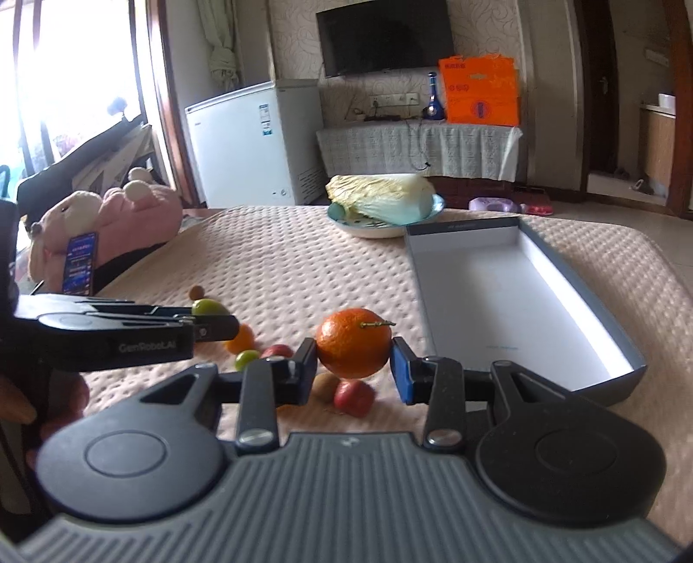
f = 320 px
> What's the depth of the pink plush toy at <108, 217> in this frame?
Approximately 52.0 centimeters.
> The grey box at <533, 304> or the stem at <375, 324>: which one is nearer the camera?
The stem.
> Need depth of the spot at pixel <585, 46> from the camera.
Approximately 125.8 centimeters.
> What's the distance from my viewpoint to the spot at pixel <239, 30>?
Approximately 209.3 centimeters.
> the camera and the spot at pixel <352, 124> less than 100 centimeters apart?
No.
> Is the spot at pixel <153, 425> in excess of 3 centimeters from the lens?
Yes.
